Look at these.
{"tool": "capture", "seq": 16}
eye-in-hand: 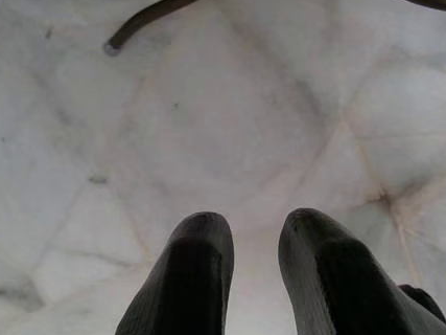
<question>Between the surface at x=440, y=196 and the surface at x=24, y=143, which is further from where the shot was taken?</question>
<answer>I think the surface at x=24, y=143.</answer>
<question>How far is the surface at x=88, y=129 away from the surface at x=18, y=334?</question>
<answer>Roughly 38.5 cm.</answer>
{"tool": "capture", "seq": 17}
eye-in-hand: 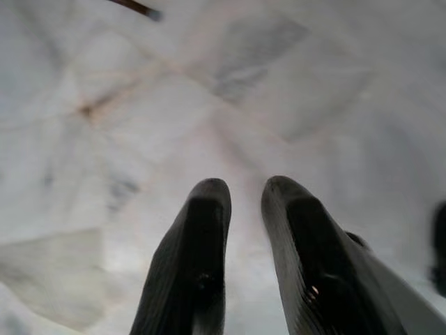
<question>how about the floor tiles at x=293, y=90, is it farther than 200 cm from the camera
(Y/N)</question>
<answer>N</answer>
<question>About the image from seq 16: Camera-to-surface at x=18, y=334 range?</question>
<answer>Approximately 73.2 cm.</answer>
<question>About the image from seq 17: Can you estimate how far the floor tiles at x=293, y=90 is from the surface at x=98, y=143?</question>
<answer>Looks like 56.5 cm.</answer>
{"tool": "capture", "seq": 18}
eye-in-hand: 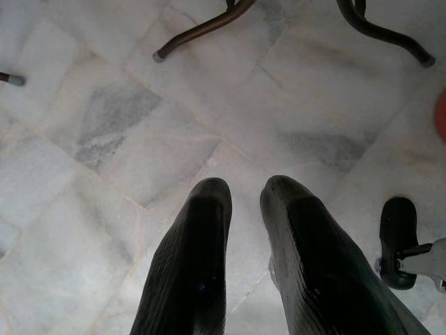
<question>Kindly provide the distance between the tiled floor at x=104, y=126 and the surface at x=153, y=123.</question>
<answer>It's about 13.2 cm.</answer>
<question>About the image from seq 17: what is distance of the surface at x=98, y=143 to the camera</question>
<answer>The surface at x=98, y=143 sits about 80.0 cm away.</answer>
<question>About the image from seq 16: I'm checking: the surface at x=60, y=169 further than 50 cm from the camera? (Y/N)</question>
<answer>Y</answer>
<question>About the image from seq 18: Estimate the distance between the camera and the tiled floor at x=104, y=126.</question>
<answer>Depth: 74.0 cm.</answer>
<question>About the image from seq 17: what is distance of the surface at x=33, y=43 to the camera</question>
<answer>The surface at x=33, y=43 sits about 85.0 cm away.</answer>
